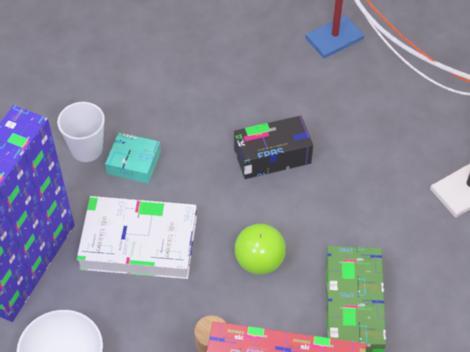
Tell me the distance between the camera and the book @ 137,237. No need to be exact.
Answer: About 1.7 meters.
Taking depth into account, what's the distance between point 460,43 and the book @ 137,237? No need to be exact.
Answer: About 0.7 meters.
So how far away from us is the box @ 272,147 in this picture? No need to be exact.
Answer: About 1.7 meters.
Guess how far point 460,43 is from the lens. No need to be exact.
Answer: About 2.0 meters.
